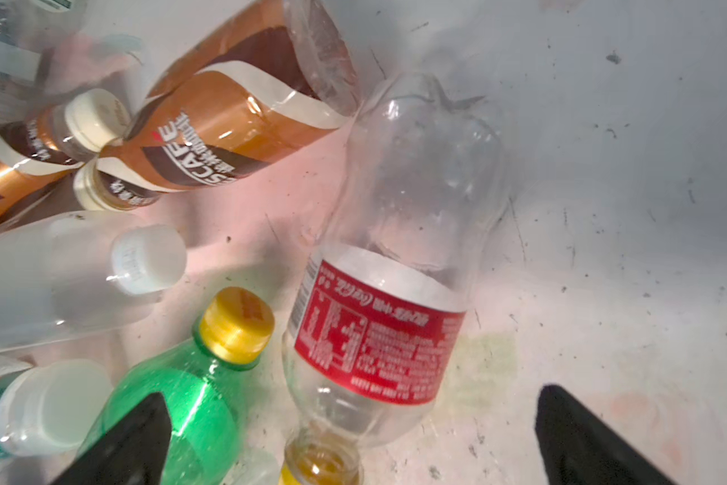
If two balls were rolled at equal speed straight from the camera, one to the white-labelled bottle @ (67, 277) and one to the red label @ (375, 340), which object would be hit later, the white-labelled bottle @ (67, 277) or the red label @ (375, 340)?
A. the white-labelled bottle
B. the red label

A

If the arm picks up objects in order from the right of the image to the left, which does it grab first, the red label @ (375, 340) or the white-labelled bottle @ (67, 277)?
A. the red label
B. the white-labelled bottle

A

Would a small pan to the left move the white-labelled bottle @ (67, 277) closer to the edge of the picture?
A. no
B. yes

A

